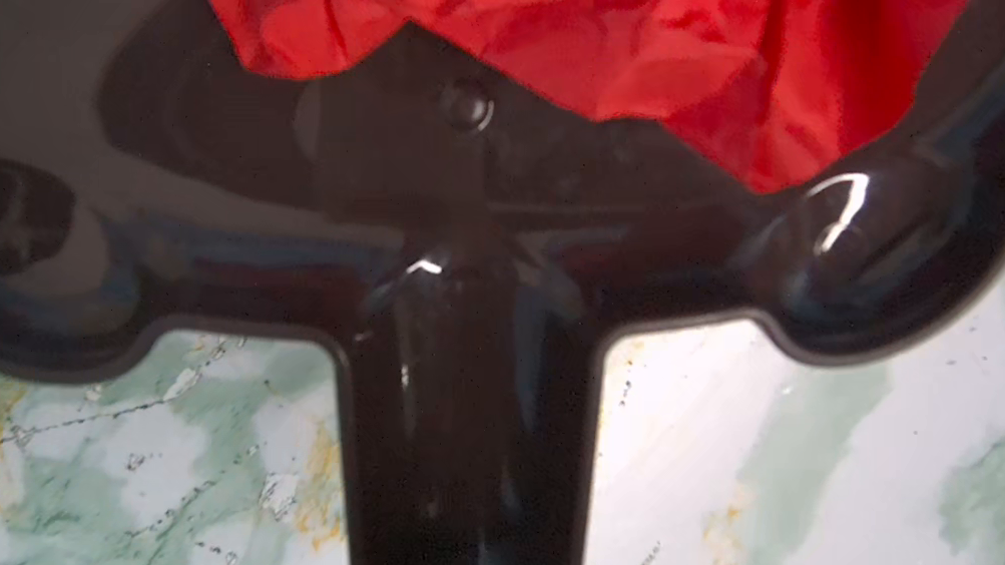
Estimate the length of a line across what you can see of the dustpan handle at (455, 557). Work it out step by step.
Real size ≈ 2.6 cm
Edges: (352, 557), (578, 557)
Size in the image = 578 - 352 = 226 px
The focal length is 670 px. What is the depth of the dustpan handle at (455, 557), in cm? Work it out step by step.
Distance from the camera = focal length * real size / size in the image = 670 * 2.6 / 226 = 7.7 cm
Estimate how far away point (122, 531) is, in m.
0.173
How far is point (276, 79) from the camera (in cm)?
7.3
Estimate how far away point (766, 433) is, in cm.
16.9
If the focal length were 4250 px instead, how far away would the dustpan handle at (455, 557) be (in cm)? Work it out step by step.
Distance from the camera = focal length * real size / size in the image = 4250 * 2.6 / 226 = 48.9 cm
